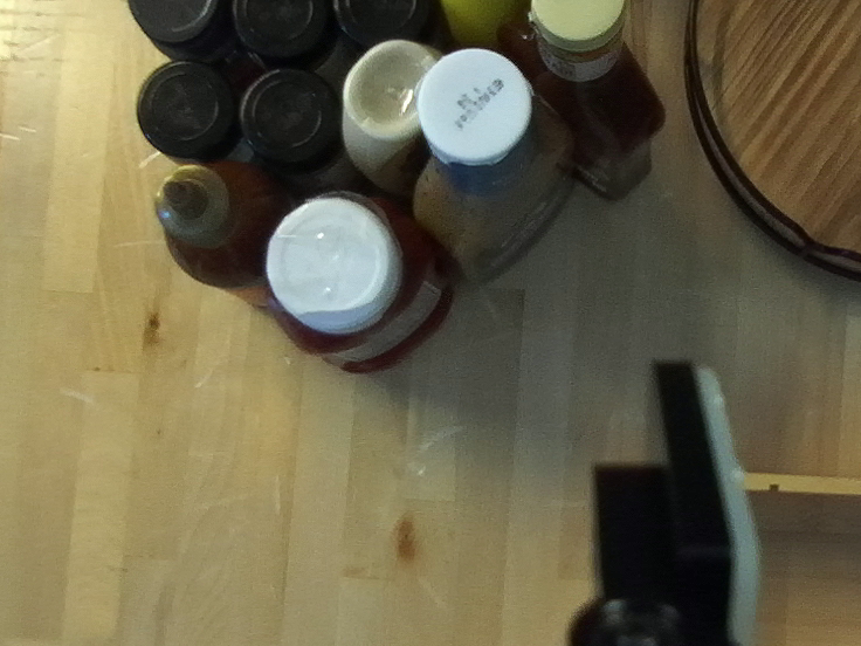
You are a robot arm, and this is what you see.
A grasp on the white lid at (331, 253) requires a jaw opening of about 2.2 inches.
